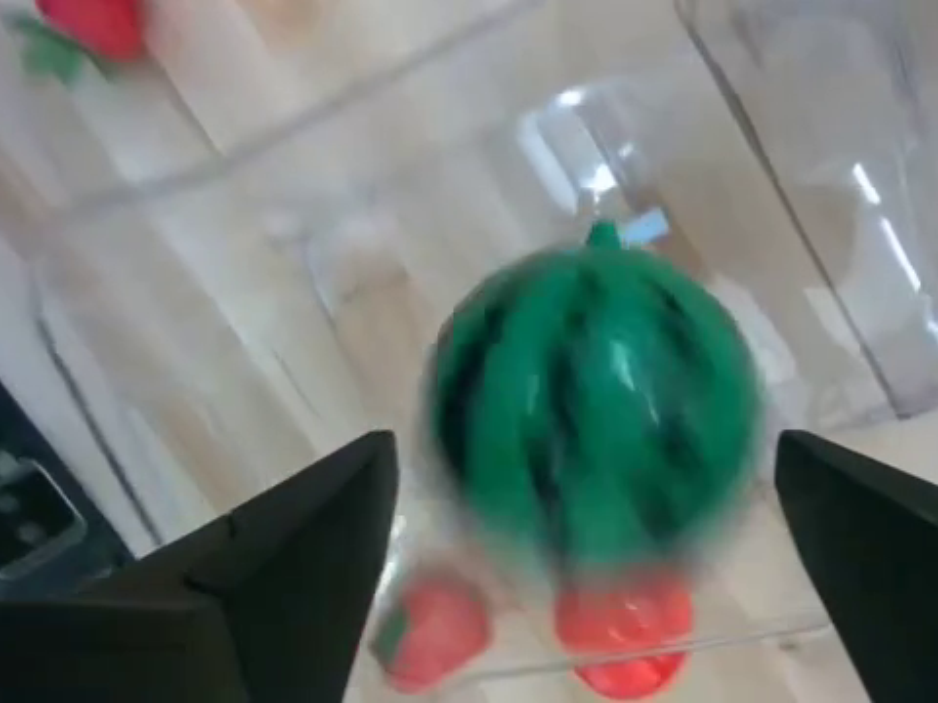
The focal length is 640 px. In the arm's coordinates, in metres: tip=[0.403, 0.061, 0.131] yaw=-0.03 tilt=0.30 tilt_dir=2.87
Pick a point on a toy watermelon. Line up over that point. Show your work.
Toy watermelon: at (593, 381)
Spot straight below the gripper: (624, 413)
Offset right in the picture ~ -0.007 m
Offset up in the picture ~ 0.006 m
Picture right, in the arm's axes = (cos(yaw), sin(yaw)) = (cos(-0.03), sin(-0.03)) = (1.000, -0.030)
Picture up, in the arm's axes = (-sin(yaw), cos(yaw)) = (0.030, 1.000)
Move = offset right * picture right + offset up * picture up = -0.007 * (1.000, -0.030) + 0.006 * (0.030, 1.000) = (-0.007, 0.006) m
Goal = tip + move = (0.403, 0.061) + (-0.007, 0.006) = (0.396, 0.067) m
Length of the move = sqrt((-0.007)**2 + 0.006**2) = 0.009 m
Lined up before the move (within 0.02 m)? 0.009 < 0.02, so yes
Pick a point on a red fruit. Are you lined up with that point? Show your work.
Red fruit: at (436, 625)
Spot straight below the gripper: (624, 413)
Offset right in the picture ~ -0.089 m
Offset up in the picture ~ -0.141 m
Picture right, in the arm's axes = (cos(yaw), sin(yaw)) = (cos(-0.03), sin(-0.03)) = (1.000, -0.030)
Picture up, in the arm's axes = (-sin(yaw), cos(yaw)) = (0.030, 1.000)
Move = offset right * picture right + offset up * picture up = -0.089 * (1.000, -0.030) + (-0.141) * (0.030, 1.000) = (-0.093, -0.138) m
Goal = tip + move = (0.403, 0.061) + (-0.093, -0.138) = (0.310, -0.077) m
Length of the move = sqrt((-0.093)**2 + (-0.138)**2) = 0.166 m
Lined up (within 0.02 m)? 0.166 >= 0.02, so no
